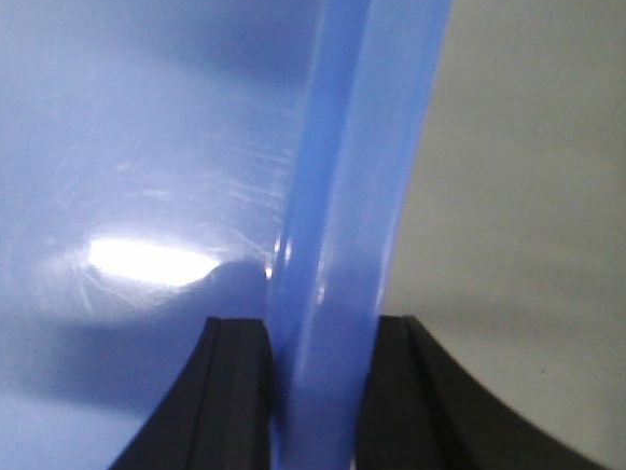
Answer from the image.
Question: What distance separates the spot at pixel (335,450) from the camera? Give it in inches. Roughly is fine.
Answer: 4 in

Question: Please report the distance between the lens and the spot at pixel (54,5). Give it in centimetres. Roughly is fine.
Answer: 13 cm

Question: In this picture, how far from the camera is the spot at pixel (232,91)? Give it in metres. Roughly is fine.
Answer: 0.14 m

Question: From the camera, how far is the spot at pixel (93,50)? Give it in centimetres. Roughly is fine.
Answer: 13 cm

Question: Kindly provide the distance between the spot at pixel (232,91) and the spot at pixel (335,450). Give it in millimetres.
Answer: 92 mm

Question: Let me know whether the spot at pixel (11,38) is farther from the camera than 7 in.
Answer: no

